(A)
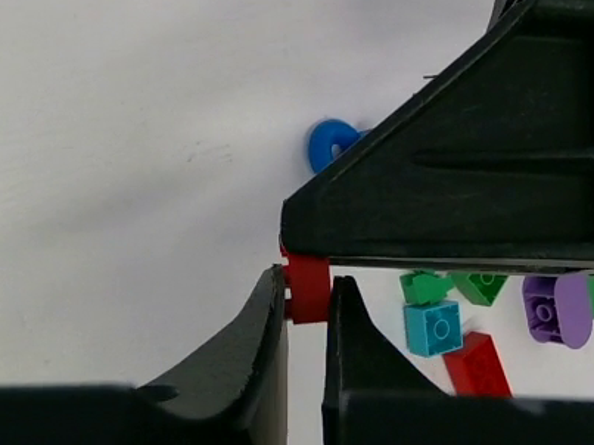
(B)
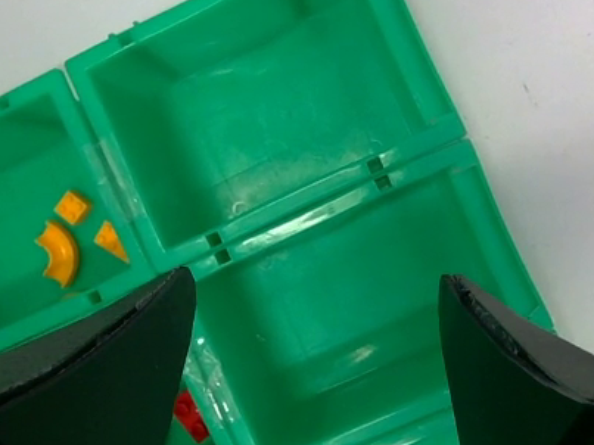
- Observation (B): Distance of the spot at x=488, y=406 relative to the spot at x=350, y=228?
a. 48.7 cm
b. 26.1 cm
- b. 26.1 cm
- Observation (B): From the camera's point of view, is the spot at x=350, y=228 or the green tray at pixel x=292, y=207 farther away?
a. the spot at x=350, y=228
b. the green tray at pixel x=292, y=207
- a. the spot at x=350, y=228
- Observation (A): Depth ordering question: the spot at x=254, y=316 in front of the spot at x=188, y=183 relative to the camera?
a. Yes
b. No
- a. Yes
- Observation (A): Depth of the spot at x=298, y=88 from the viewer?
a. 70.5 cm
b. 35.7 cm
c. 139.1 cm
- b. 35.7 cm
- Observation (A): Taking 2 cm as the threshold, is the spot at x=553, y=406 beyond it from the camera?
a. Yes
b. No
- a. Yes
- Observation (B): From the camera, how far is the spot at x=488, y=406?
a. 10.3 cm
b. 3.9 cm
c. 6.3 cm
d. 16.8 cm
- a. 10.3 cm
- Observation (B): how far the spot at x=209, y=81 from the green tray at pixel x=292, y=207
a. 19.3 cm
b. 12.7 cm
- b. 12.7 cm
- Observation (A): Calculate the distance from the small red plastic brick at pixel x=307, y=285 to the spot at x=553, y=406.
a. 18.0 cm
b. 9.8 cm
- b. 9.8 cm
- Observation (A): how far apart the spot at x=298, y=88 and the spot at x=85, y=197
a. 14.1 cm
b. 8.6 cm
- a. 14.1 cm
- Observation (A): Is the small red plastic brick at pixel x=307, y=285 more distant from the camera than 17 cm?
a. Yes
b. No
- b. No
